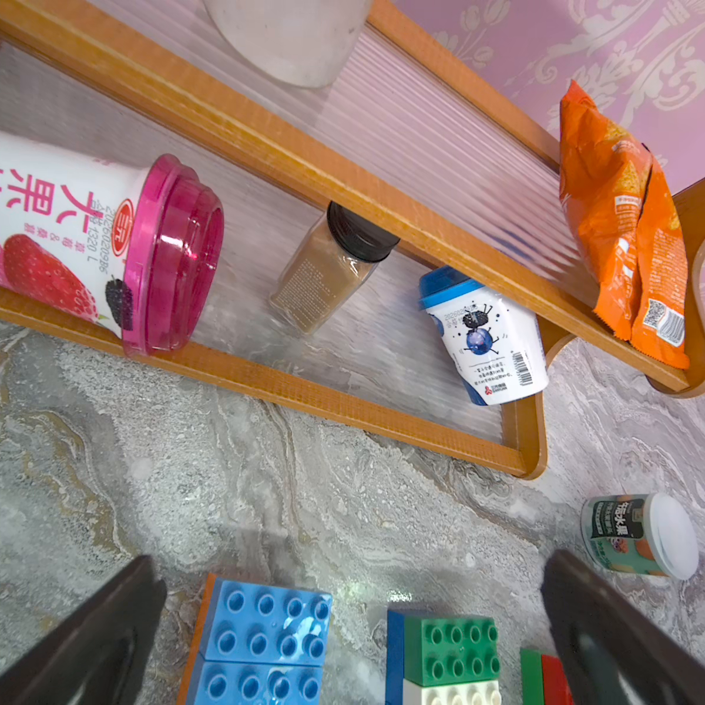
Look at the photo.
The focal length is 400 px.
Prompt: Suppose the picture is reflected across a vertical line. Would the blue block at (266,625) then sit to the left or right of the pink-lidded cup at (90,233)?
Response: left

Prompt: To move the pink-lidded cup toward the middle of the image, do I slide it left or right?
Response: right

